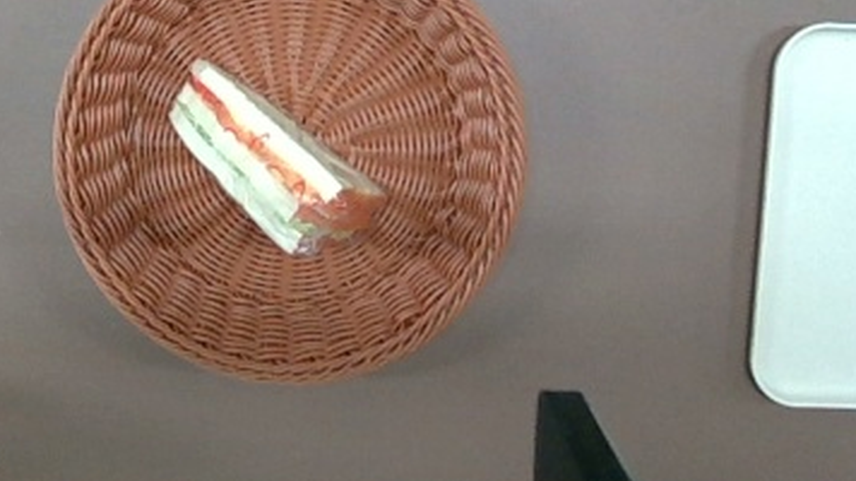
Which is more compact in actual size, the sandwich @ [275, 162] or the basket @ [140, 34]?
the sandwich

Hey, the place where the sandwich @ [275, 162] is: how would the basket @ [140, 34] have to move to get there, in the camera's left/right, up/down and forward/back? Roughly is fine.
right 9 cm, down 8 cm and back 7 cm

